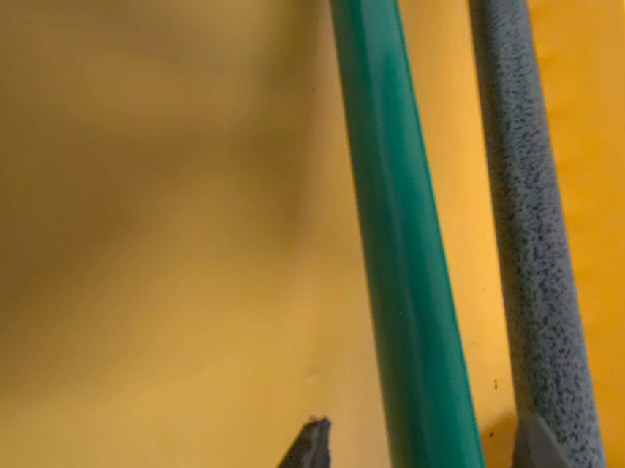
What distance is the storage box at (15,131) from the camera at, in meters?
0.136 meters
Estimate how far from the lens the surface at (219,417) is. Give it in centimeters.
15.8 centimeters
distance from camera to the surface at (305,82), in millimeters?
175 millimeters
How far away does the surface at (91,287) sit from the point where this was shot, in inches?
5.6 inches
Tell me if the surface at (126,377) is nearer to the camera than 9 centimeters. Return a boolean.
False
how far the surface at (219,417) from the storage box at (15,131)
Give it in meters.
0.089 meters
